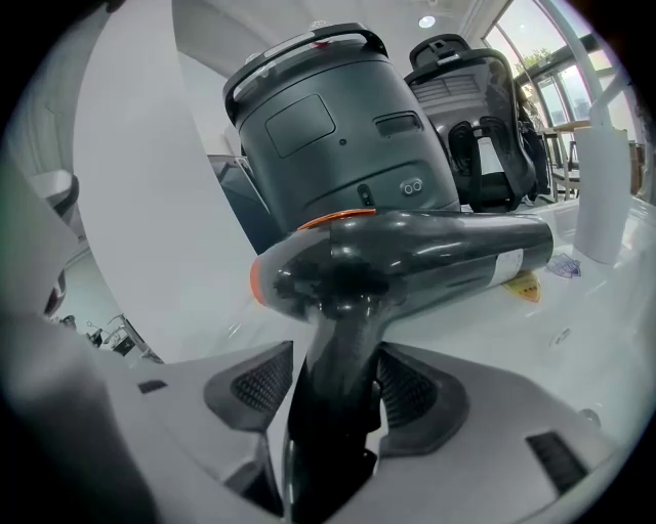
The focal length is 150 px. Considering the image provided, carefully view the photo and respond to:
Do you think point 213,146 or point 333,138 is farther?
point 213,146

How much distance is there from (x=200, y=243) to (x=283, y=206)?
0.24 meters

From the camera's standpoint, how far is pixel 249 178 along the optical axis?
0.65 m

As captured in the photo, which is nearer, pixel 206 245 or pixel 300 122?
pixel 206 245

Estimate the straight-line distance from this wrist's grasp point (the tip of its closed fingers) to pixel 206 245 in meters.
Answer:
0.25

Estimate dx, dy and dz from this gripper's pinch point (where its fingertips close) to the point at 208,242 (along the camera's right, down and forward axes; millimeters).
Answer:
(-206, -91, 124)

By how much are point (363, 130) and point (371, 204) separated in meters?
0.18

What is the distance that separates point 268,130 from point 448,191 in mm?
503

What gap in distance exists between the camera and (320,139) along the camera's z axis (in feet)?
1.01

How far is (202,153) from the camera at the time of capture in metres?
0.21

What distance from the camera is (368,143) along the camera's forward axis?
0.30 metres

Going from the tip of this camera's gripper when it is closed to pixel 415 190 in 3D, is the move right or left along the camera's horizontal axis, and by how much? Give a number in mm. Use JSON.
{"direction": "right", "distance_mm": 220}

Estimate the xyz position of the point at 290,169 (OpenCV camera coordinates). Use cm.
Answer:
(-9.8, -23.8, 34.8)

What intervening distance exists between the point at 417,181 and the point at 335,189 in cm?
20.6

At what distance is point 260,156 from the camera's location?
348 millimetres

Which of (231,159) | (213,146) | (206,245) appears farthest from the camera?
(213,146)

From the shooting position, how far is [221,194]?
0.841ft

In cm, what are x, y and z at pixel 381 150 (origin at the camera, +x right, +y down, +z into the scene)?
(12.2, -26.5, 30.5)

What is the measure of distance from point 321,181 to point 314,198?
0.04 metres

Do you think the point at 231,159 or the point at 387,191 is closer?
the point at 387,191

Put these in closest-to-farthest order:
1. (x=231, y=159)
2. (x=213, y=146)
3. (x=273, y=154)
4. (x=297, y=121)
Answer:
1. (x=297, y=121)
2. (x=273, y=154)
3. (x=231, y=159)
4. (x=213, y=146)

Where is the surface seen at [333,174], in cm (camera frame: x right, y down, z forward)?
(1.0, -21.4, 33.9)

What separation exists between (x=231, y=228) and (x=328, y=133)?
306 millimetres

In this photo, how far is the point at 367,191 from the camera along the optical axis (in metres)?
0.35

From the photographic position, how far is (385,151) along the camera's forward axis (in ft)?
1.00

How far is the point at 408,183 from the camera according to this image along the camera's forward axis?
32.9cm
